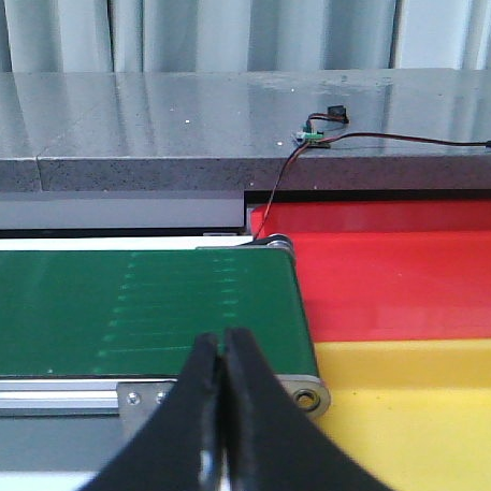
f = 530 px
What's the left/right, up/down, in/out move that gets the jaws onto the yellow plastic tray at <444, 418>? right 14.2 cm; down 16.5 cm; forward 18.3 cm
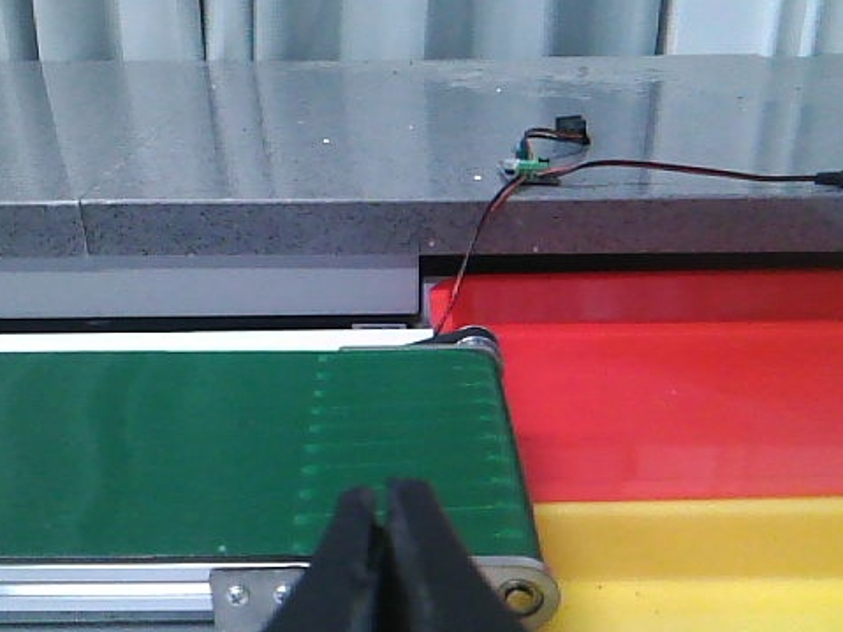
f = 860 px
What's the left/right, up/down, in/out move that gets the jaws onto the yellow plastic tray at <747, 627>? right 14.2 cm; down 16.5 cm; forward 18.3 cm
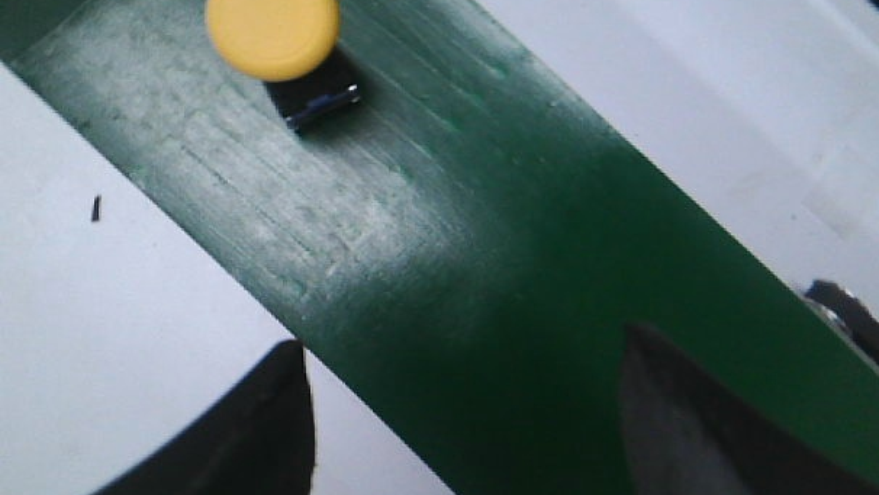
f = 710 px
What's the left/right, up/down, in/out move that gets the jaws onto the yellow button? left 5.3 cm; up 5.0 cm; forward 9.7 cm
